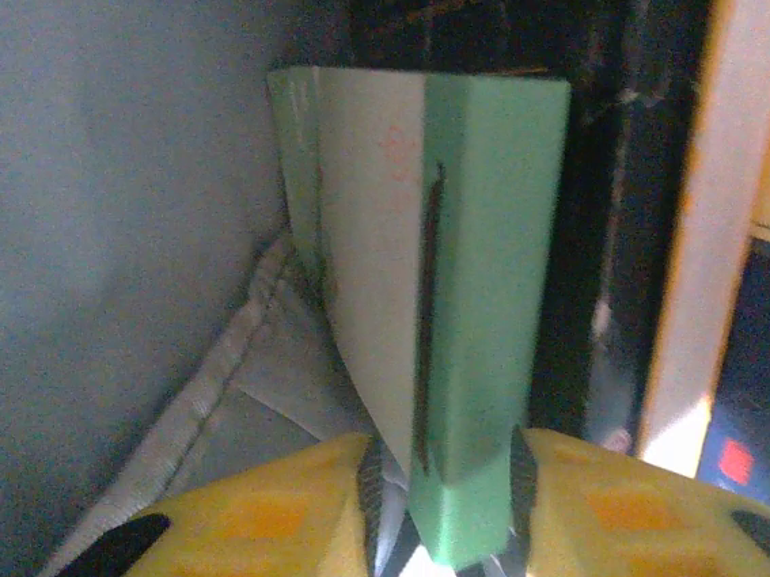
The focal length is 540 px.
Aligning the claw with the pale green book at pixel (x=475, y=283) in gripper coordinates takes 0.5 centimeters right and 3.1 centimeters up.
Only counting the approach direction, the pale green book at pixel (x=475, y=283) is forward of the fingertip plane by 0.7 centimeters.
